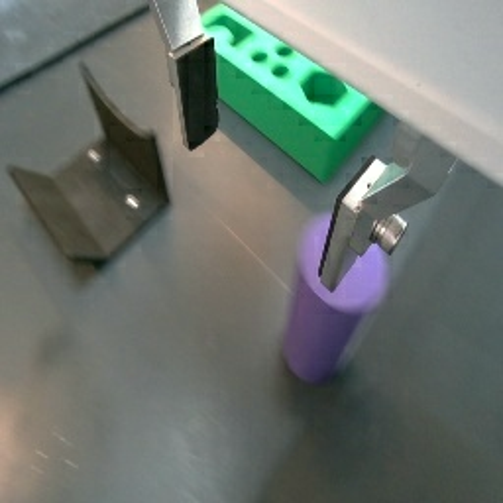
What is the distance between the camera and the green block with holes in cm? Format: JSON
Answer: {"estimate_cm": 31.3}
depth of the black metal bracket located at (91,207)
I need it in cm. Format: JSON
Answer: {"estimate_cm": 31.9}
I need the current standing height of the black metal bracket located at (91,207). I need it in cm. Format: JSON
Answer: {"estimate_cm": 6.0}
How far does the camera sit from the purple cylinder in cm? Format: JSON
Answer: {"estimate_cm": 18.1}
